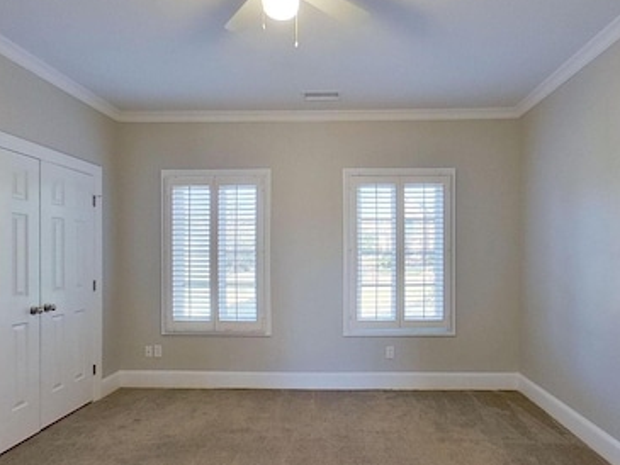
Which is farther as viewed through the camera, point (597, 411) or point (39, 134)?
point (39, 134)

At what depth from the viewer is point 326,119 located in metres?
4.61

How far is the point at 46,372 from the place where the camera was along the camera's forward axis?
144 inches

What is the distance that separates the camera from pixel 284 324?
181 inches

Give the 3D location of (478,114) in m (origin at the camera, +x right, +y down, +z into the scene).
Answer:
(1.66, -1.15, 4.51)

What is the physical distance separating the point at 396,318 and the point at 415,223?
3.13 feet

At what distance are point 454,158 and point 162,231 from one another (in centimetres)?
298

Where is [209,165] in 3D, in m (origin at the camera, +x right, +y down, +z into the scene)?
(-0.98, -0.66, 4.72)

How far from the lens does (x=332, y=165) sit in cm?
462

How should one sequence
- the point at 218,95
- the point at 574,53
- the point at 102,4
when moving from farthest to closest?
the point at 218,95, the point at 574,53, the point at 102,4

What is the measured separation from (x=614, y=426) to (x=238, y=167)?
12.3ft

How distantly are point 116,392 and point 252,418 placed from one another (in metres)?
1.58

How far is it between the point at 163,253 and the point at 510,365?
3.60 m

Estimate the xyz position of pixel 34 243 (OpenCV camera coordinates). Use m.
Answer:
(-1.99, 0.09, 3.53)

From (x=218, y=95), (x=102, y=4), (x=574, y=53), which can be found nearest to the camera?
(x=102, y=4)

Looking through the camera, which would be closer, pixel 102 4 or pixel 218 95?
pixel 102 4

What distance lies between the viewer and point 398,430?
3.46m

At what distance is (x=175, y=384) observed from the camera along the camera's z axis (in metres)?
4.65

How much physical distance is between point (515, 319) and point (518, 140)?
69.7 inches

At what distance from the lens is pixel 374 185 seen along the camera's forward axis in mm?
4567

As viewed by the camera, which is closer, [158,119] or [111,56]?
[111,56]

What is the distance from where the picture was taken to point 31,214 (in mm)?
3500

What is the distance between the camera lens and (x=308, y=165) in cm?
464
